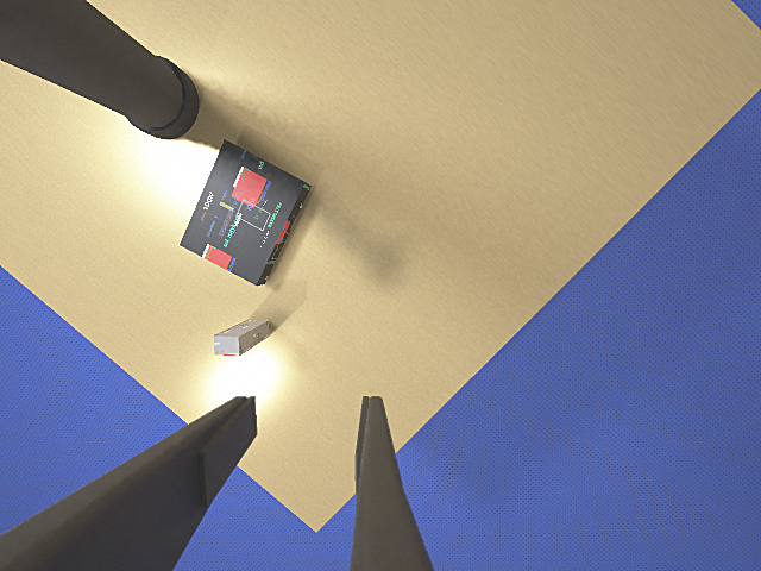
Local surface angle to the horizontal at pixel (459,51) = 0 degrees
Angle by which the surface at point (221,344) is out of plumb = 90 degrees
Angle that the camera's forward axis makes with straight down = 7 degrees
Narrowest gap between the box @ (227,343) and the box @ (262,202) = 4.9cm
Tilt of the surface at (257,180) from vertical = 90 degrees
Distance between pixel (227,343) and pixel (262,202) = 16.8cm
